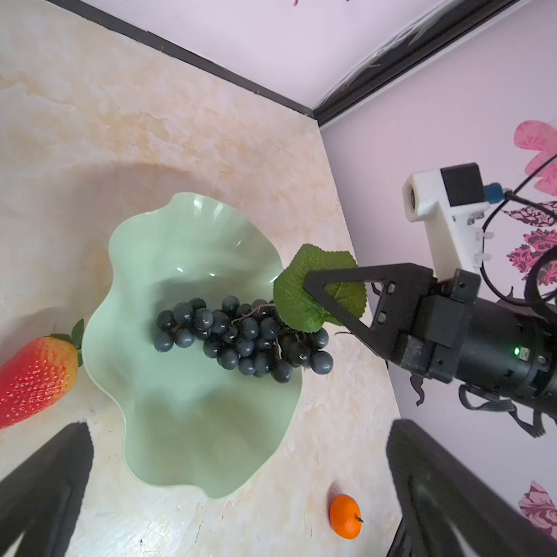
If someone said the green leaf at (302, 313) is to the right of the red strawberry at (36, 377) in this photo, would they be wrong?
No

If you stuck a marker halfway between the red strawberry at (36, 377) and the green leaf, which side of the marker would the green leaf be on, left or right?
Right

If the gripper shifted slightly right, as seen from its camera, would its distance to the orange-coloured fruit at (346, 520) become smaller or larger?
Smaller

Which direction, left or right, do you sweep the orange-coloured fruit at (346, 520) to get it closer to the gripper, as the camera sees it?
Left

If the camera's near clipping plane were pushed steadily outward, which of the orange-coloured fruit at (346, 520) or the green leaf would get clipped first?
The green leaf

